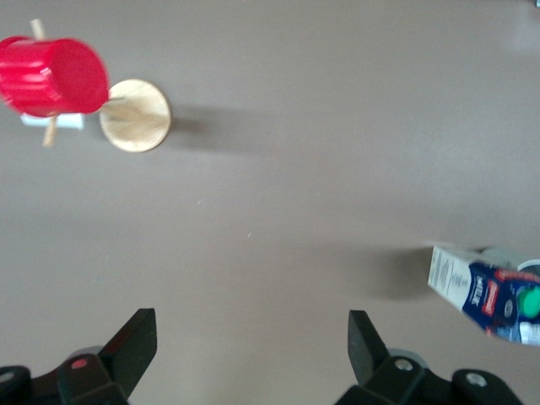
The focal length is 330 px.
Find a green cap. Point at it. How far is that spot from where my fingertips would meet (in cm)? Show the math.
Where the fingertips would meet: pixel (252, 329), depth: about 16.4 cm
Green cap: pixel (527, 308), depth: about 39.3 cm
Forward = object depth - fingertip depth = 39.3 - 16.4 = 22.9 cm
Right of the fingertips: about 32.0 cm
Down from the fingertips: about 6.2 cm
Straight-line distance = sqrt(forward^2 + right^2 + down^2) = sqrt(22.9^2 + 32.0^2 + 6.2^2) = 39.8 cm
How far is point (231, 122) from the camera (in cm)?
57.3
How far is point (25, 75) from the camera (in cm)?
27.5
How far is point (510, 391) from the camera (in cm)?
9.3
